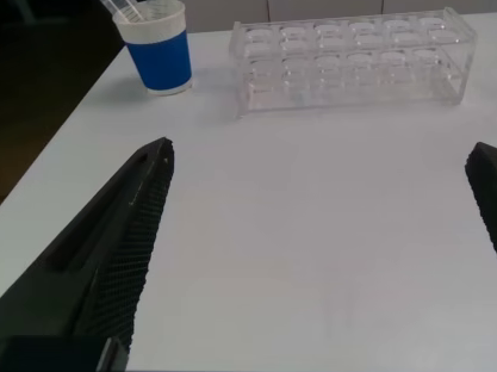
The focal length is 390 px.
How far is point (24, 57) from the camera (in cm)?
249.7
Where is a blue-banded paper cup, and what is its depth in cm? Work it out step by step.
Location: (154, 37)
Edge pixels: (151, 21), (174, 92)
Apparent size = sqrt((174 - 151)^2 + (92 - 21)^2) = 75 px
Actual size: about 8.6 cm
Distance from the camera = focal length * actual size / apparent size = 390 * 8.6 / 75 = 44.7 cm
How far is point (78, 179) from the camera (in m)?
0.35
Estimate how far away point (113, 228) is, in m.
0.08
